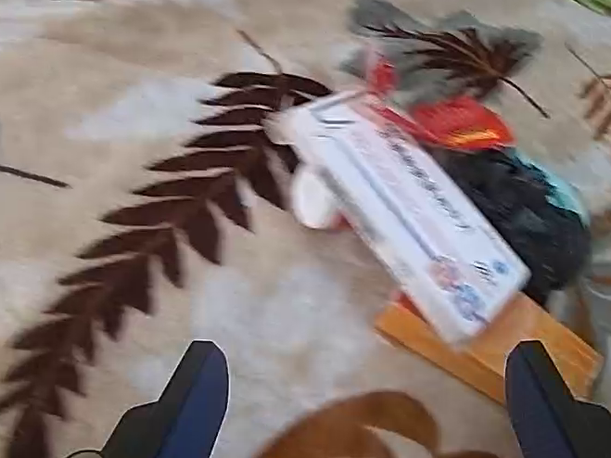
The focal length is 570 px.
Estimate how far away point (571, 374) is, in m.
0.23
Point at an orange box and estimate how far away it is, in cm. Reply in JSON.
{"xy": [490, 342], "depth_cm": 22.4}
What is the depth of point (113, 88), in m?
0.24
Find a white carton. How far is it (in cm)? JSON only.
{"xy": [407, 207], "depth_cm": 22.3}
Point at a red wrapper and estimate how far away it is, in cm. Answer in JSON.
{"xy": [457, 123], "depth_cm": 25.2}
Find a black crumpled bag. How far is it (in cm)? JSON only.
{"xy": [533, 216], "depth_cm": 23.8}
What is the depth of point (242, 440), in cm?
18.1
